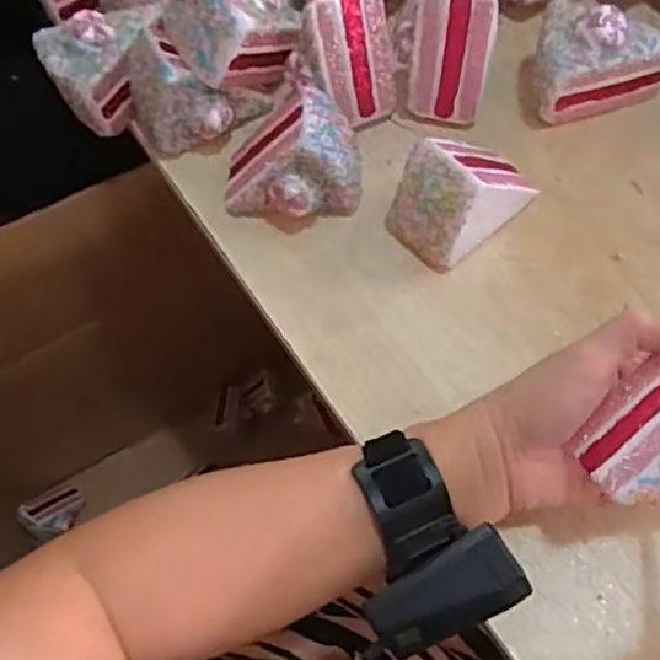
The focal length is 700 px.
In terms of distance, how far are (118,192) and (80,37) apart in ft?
1.07

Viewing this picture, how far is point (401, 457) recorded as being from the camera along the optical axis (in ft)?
1.06

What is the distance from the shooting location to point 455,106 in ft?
1.57

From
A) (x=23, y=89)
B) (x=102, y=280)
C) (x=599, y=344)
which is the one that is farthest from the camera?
(x=102, y=280)

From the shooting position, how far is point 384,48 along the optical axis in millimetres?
465

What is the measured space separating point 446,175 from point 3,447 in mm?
897

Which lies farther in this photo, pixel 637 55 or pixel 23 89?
pixel 23 89

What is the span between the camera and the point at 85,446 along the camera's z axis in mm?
1173

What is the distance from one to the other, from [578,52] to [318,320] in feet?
0.77

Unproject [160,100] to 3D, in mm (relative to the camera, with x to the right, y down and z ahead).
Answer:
(-104, -143, 468)

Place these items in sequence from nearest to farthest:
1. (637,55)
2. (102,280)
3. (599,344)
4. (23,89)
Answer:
(599,344), (637,55), (23,89), (102,280)

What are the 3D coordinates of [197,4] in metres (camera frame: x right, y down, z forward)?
(-0.077, -0.195, 0.450)

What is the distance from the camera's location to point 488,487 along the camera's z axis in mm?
324

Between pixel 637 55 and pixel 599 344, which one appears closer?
pixel 599 344

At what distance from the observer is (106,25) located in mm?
486

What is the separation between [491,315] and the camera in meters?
0.43

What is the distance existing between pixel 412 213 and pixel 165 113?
0.575 ft

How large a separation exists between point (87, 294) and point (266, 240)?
52.4 cm

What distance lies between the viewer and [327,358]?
0.43m

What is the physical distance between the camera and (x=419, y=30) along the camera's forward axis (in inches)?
17.73

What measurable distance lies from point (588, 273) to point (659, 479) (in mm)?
178

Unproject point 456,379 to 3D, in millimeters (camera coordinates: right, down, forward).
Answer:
(78, 31, 415)
